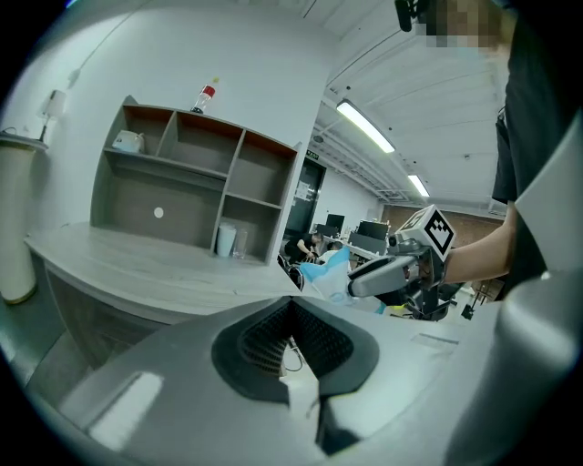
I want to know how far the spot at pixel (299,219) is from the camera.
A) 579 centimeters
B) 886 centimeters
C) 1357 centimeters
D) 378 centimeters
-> D
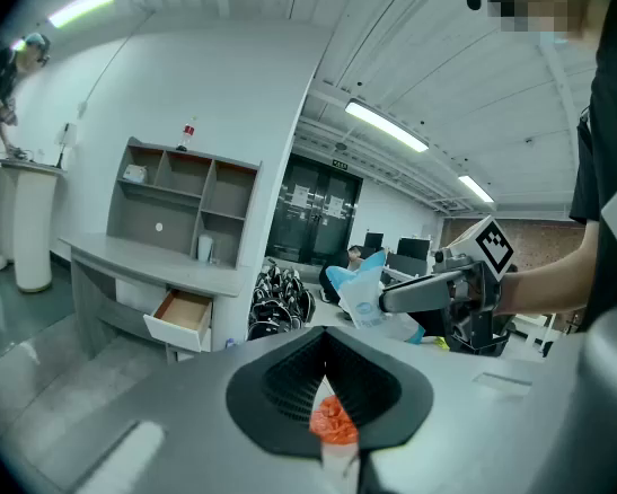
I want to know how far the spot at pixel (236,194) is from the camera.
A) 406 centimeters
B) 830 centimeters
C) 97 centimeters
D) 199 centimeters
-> C
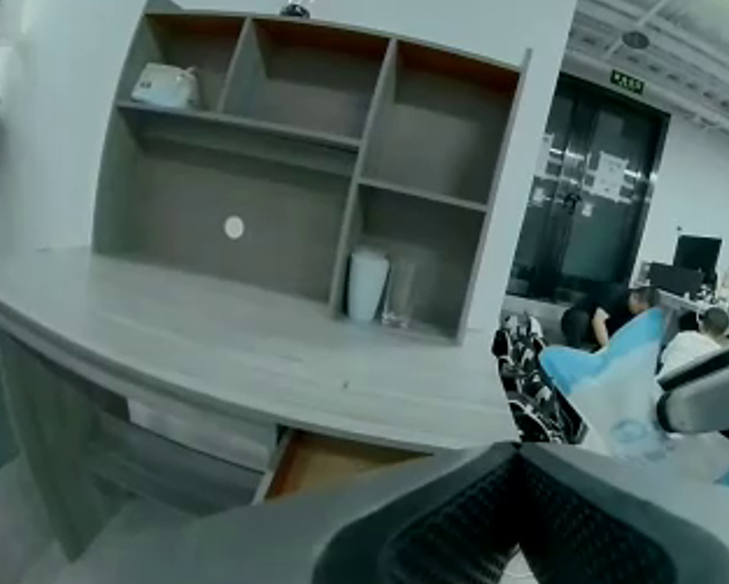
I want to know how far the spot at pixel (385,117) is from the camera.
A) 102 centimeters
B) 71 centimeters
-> B
